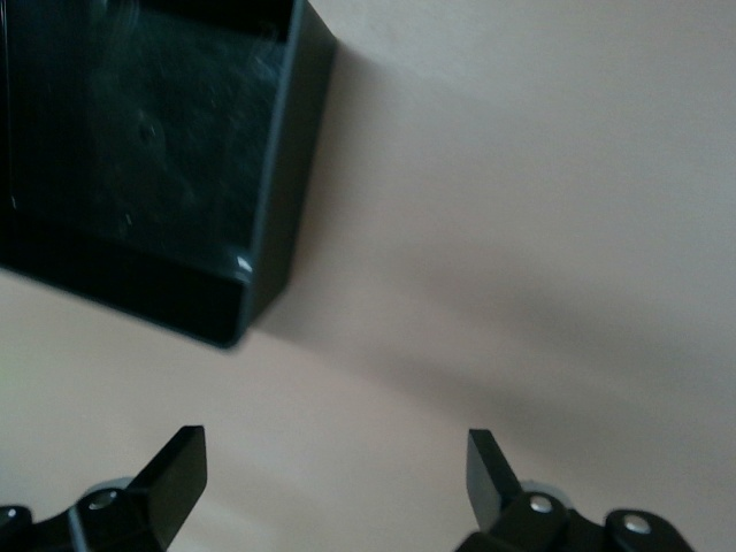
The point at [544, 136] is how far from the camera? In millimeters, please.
327mm.

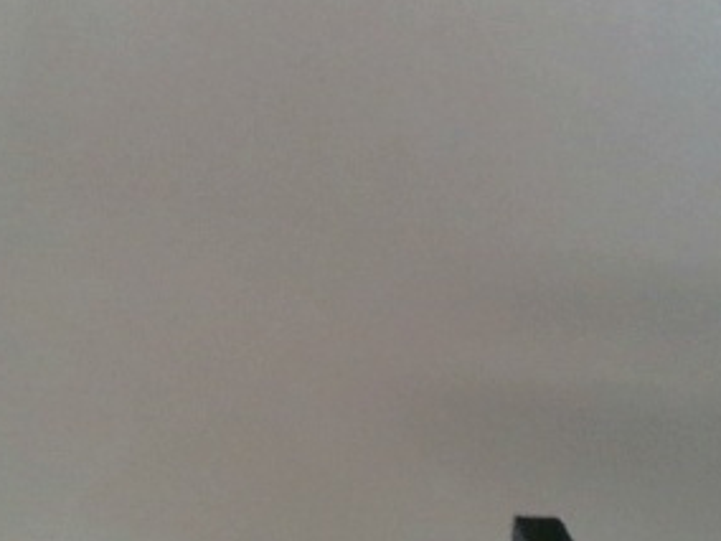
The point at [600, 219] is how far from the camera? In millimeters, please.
562mm.

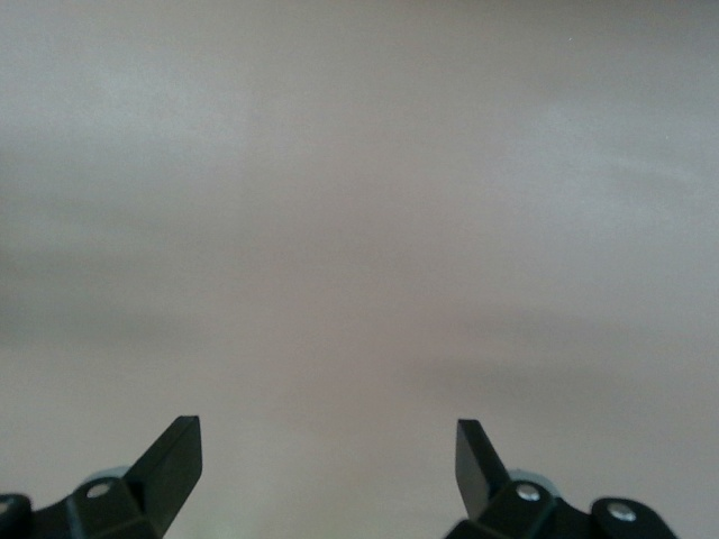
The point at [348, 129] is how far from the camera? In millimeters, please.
518mm.

